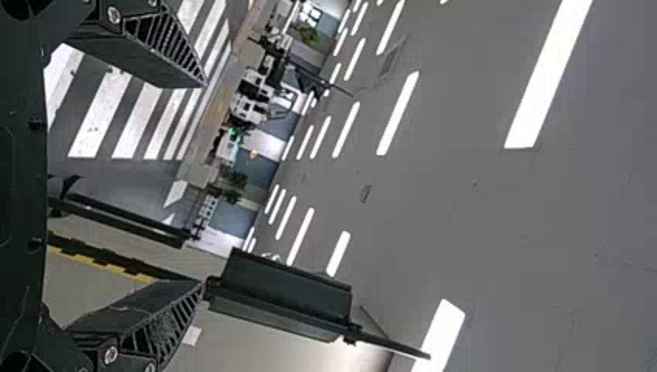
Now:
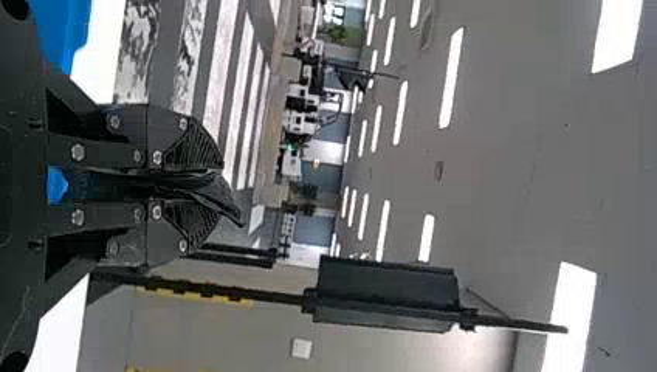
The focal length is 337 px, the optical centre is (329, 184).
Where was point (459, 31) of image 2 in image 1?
[415, 74]
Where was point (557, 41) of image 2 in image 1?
[487, 111]
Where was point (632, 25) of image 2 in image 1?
[539, 120]
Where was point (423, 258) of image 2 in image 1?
[331, 271]
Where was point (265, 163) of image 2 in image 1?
[201, 140]
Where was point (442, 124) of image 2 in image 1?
[379, 152]
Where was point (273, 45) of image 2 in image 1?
[241, 26]
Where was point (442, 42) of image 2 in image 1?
[400, 77]
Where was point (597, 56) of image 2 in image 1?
[510, 136]
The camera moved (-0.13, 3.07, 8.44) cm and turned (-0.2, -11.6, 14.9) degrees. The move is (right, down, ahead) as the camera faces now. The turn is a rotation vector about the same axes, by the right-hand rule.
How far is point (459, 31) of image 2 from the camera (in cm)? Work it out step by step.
Match in image 1: (415, 74)
Lens distortion: small
With the camera's turn undone = (415, 74) rotated by (0.2, 11.6, -14.9) degrees = (457, 36)
Disparity in y = 36 - 31 = 5 px, too small to triangulate
Estimated depth ≈ 427.2 cm
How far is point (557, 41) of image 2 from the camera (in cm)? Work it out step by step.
Match in image 1: (487, 111)
Lens distortion: small
With the camera's turn undone = (487, 111) rotated by (0.2, 11.6, -14.9) degrees = (551, 48)
Disparity in y = 48 - 41 = 7 px, too small to triangulate
Estimated depth ≈ 244.4 cm
